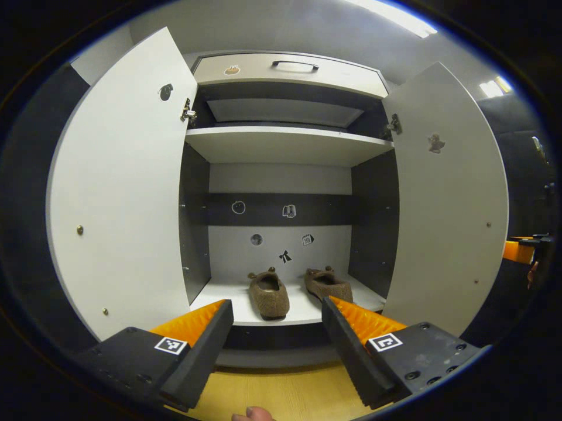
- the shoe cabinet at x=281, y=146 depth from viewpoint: 449mm
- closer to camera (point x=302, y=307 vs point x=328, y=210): point x=302, y=307
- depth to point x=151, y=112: 183mm
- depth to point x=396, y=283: 344mm
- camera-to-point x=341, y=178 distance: 643mm
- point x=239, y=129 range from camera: 355mm
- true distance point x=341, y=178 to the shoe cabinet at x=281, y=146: 296mm
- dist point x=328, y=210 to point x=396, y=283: 364mm
